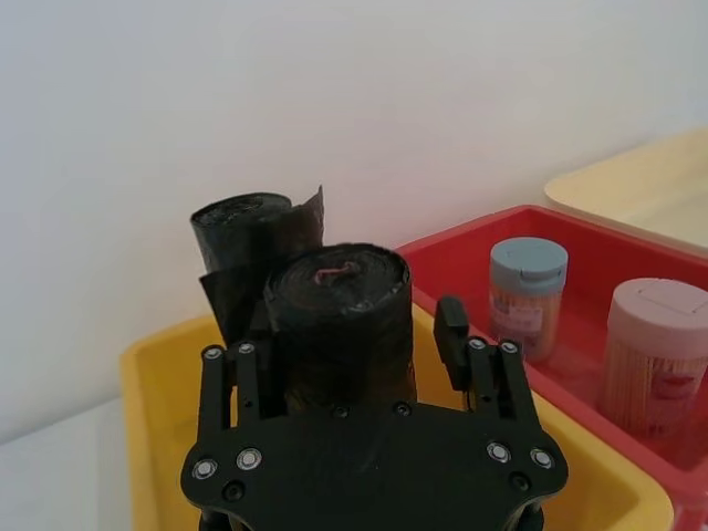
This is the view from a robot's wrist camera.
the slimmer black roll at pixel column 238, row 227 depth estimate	19 centimeters
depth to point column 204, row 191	33 centimeters
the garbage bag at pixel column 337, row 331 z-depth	13 centimeters
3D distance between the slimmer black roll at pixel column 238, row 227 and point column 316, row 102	20 centimeters
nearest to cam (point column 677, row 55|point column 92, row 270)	Point column 92, row 270
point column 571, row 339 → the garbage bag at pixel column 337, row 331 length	27 centimeters
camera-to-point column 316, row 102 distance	35 centimeters
